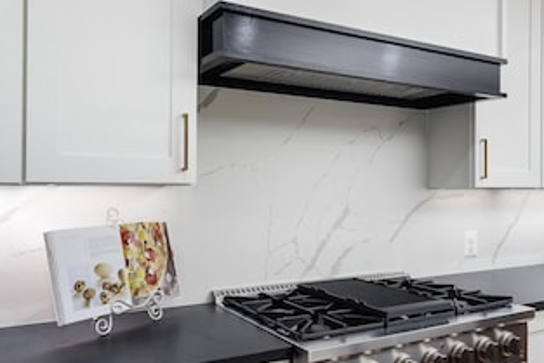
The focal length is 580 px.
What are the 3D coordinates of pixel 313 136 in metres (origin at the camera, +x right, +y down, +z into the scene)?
(0.17, -0.18, 2.33)

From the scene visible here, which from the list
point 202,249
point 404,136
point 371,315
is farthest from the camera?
point 404,136

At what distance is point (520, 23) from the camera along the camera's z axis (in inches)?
98.0

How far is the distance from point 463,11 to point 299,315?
1300mm

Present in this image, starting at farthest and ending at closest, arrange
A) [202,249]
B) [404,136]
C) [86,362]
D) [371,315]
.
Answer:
[404,136], [202,249], [371,315], [86,362]

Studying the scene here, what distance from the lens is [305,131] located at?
2311mm

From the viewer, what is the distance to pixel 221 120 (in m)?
2.14

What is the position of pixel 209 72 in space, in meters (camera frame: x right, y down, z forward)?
(-0.20, -0.36, 1.94)

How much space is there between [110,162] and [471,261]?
184cm

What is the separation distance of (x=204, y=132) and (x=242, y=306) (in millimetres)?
628

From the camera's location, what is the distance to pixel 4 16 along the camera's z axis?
157 centimetres

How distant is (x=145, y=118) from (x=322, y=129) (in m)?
0.85

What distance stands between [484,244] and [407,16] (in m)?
1.32

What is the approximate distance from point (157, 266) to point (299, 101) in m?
0.86

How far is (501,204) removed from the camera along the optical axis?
9.35 feet

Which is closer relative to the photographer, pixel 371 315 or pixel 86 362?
pixel 86 362

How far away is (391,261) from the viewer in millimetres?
2518

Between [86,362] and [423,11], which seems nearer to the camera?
[86,362]

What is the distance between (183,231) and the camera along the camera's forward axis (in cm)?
209

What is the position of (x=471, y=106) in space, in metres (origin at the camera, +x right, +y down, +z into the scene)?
(0.86, -0.32, 2.40)

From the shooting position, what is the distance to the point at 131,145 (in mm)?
1708

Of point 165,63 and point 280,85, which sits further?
point 280,85

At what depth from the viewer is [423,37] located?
2054 mm
